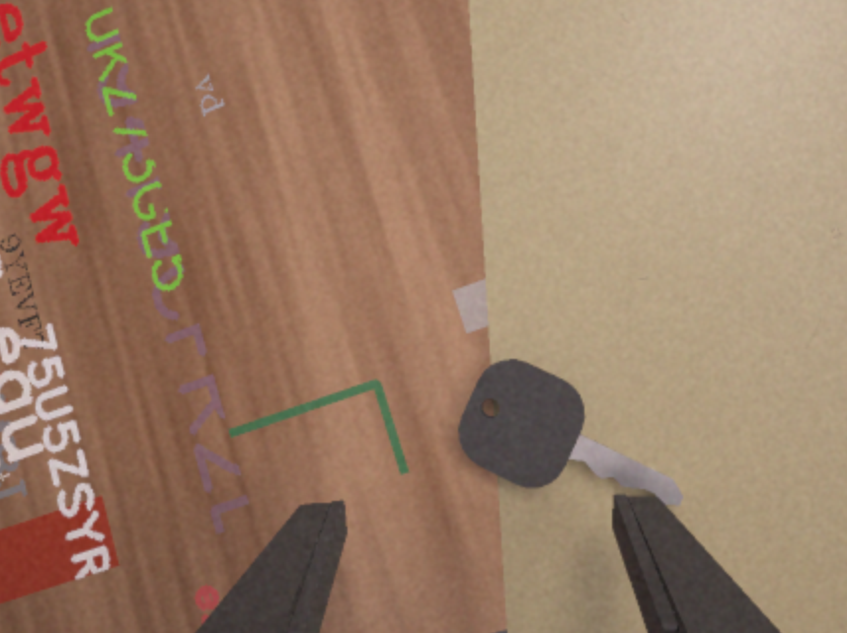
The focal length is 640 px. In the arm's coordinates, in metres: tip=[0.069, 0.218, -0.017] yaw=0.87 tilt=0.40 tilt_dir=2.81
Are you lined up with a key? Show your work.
Key: pixel (543, 432)
Going straight down, the gripper lands at: (492, 487)
Offset right in the picture ≈ 0.011 m
Offset up in the picture ≈ 0.012 m
Picture right, in the arm's axes = (cos(yaw), sin(yaw)) = (cos(0.87), sin(0.87)) = (0.645, 0.764)
Picture up, in the arm's axes = (-sin(yaw), cos(yaw)) = (-0.764, 0.645)
Move = offset right × picture right + offset up × picture up = 0.011 × (0.645, 0.764) + 0.012 × (-0.764, 0.645) = (-0.002, 0.016) m
Target = tip + move = (0.069, 0.218) + (-0.002, 0.016) = (0.067, 0.234) m
Length of the move = √((-0.002)² + 0.016²) = 0.016 m
Lined up (within 0.02 m)? 0.016 < 0.02, so yes
